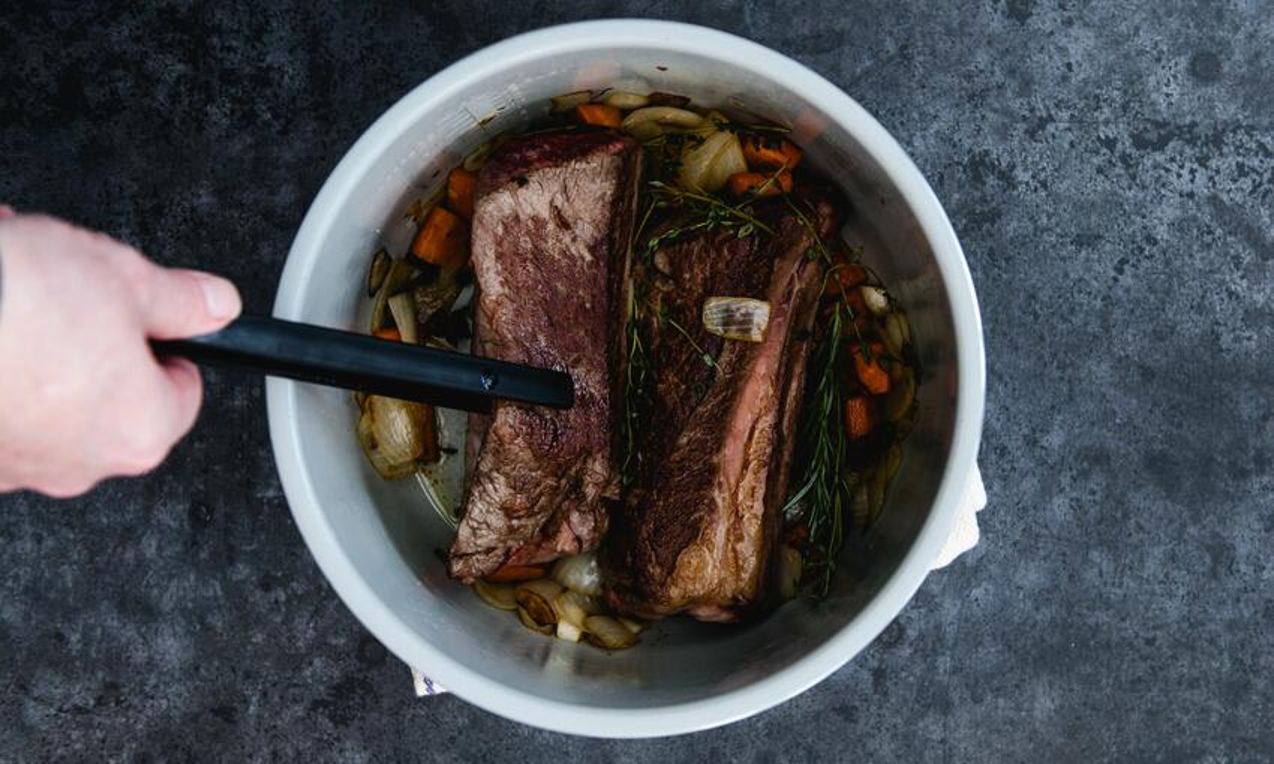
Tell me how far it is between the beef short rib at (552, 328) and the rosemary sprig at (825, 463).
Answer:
~12.0cm
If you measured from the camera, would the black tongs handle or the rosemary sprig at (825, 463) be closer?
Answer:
The black tongs handle is nearer the lens.
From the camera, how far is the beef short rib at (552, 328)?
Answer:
Maybe 61.5cm.
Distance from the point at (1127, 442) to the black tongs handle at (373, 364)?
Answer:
Approximately 35.5cm.
